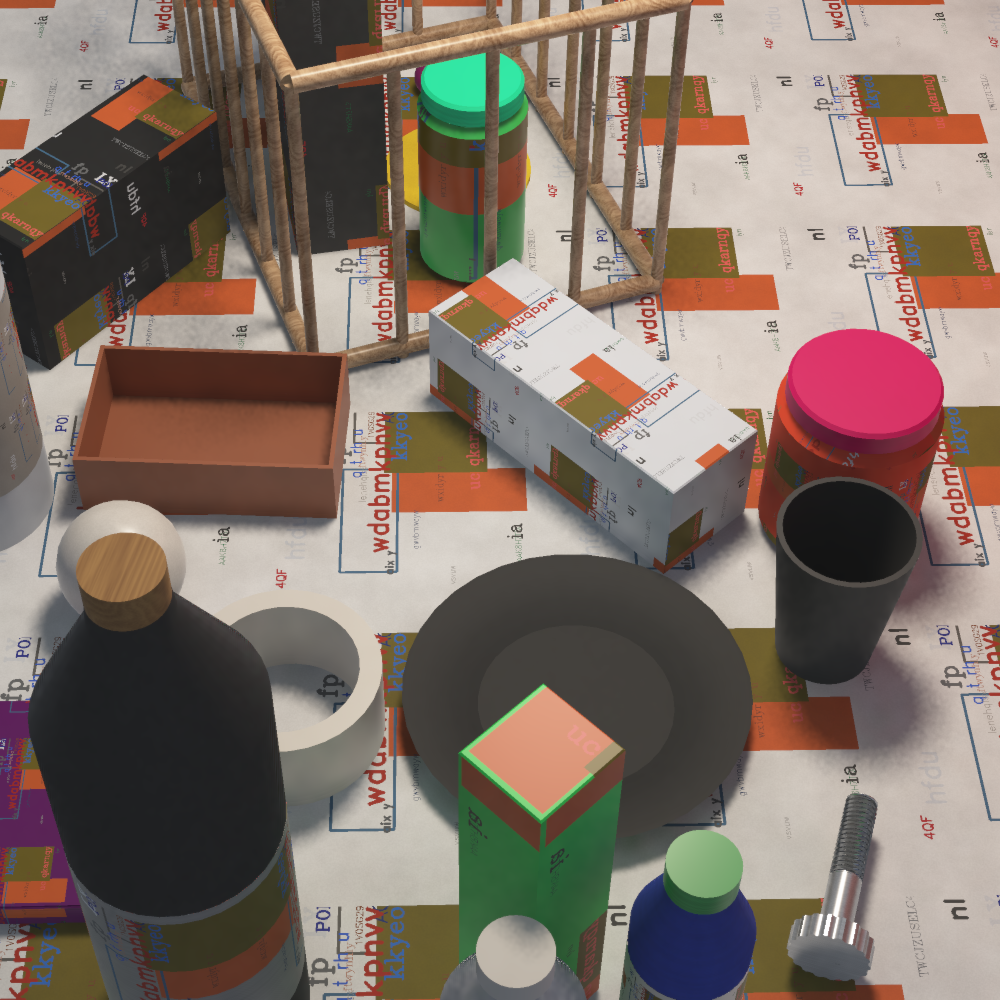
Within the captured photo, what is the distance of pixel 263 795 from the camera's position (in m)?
0.708

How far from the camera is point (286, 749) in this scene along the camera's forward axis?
0.902m

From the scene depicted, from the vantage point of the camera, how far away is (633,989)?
79.0 cm

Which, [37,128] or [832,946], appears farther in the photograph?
[37,128]

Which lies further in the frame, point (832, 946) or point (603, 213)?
point (603, 213)

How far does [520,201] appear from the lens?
3.798 ft

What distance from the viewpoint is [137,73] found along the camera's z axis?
132.8 centimetres

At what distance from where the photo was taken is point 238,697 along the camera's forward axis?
0.677 m

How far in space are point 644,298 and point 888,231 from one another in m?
0.173

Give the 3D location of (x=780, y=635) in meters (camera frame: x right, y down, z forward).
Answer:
(0.145, 0.070, 0.985)

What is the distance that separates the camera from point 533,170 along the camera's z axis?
126.4 centimetres

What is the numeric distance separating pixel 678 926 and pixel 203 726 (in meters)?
0.211

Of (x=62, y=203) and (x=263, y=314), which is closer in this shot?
(x=62, y=203)

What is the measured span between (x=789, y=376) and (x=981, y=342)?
9.05 inches

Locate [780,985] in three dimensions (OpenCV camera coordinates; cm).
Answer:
(12.9, 22.3, 87.8)

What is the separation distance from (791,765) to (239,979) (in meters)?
0.317

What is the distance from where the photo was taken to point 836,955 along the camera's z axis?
0.863 metres
